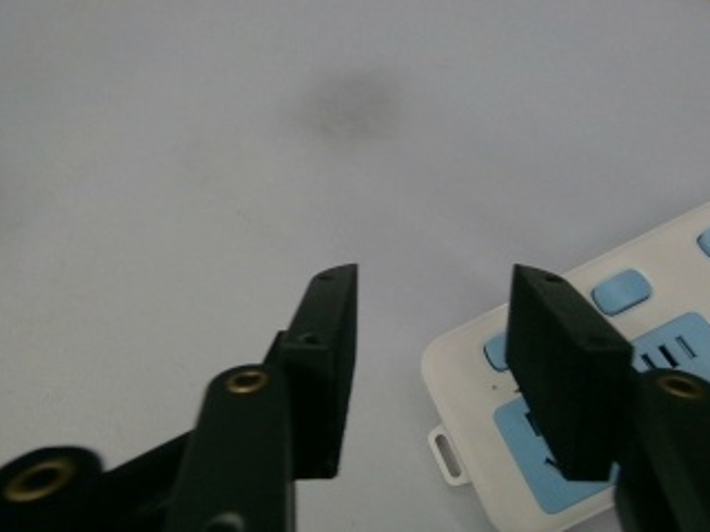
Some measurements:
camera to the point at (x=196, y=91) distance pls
0.306 m.

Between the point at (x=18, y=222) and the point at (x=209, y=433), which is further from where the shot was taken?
The point at (x=18, y=222).

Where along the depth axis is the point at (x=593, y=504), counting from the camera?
0.136 m.

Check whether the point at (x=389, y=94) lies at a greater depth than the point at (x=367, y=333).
Yes.

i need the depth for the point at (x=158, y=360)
0.230 m.

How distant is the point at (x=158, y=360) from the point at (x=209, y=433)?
0.184 m.

